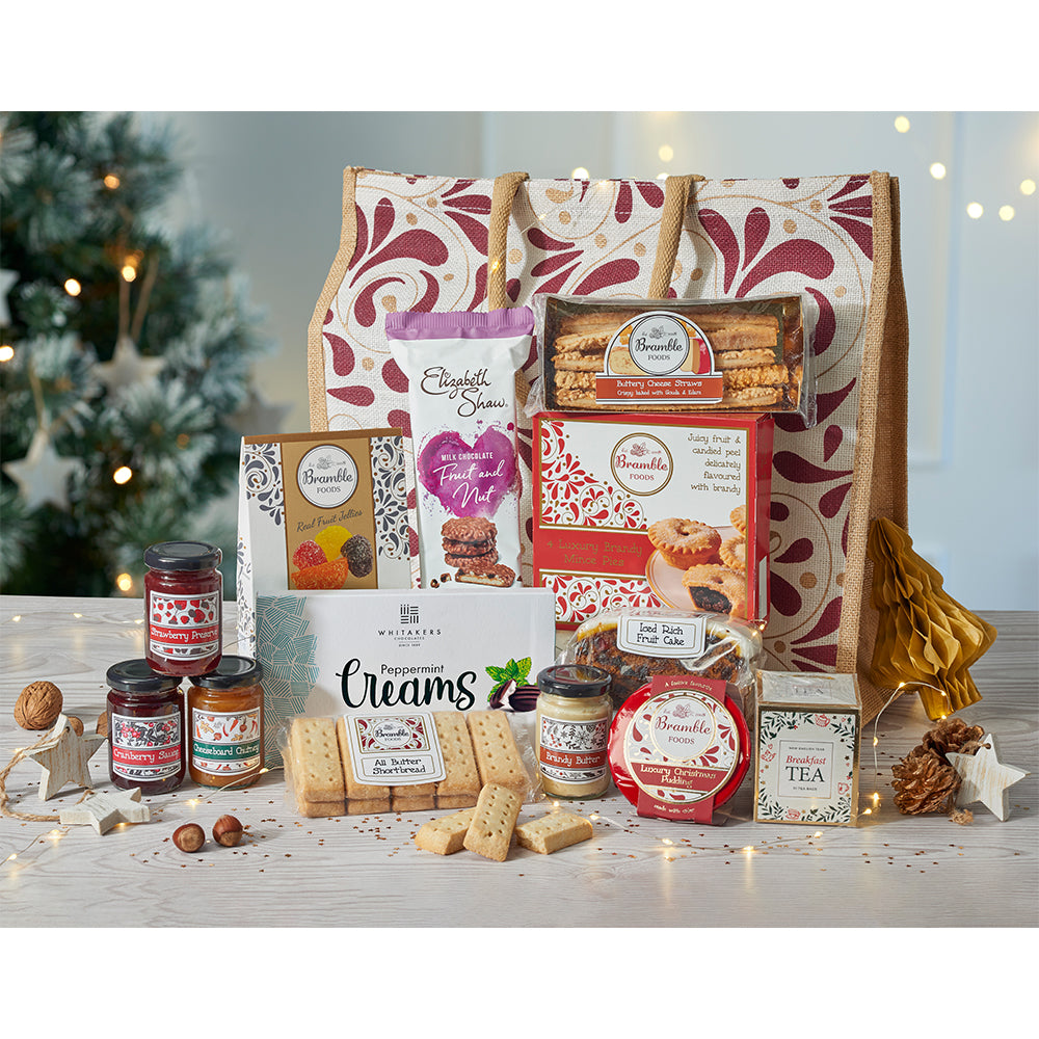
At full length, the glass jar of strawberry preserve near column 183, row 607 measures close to 8.1 cm.
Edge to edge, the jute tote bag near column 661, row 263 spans 43.0 cm.
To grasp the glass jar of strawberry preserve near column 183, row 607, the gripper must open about 4.7 cm.
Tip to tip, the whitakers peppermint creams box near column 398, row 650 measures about 19.1 cm.
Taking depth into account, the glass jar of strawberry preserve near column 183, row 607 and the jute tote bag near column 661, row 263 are 40.8 cm apart.
